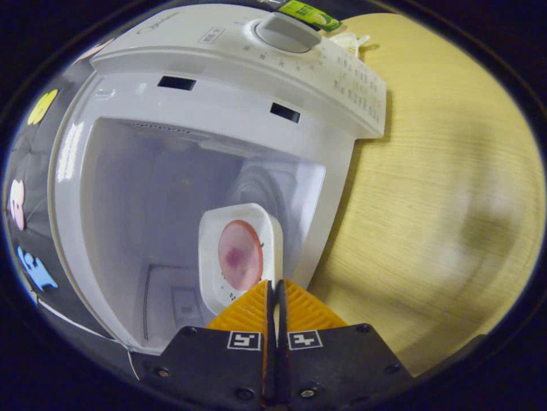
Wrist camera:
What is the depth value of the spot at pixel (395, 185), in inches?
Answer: Around 5 inches.
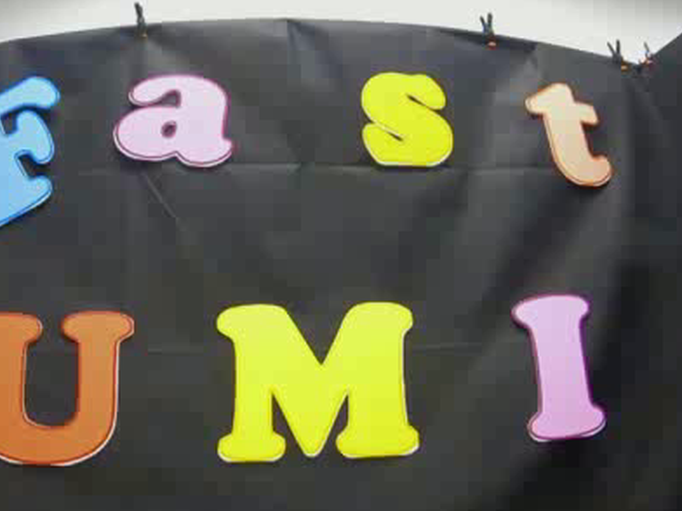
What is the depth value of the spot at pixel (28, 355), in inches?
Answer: Around 31 inches.
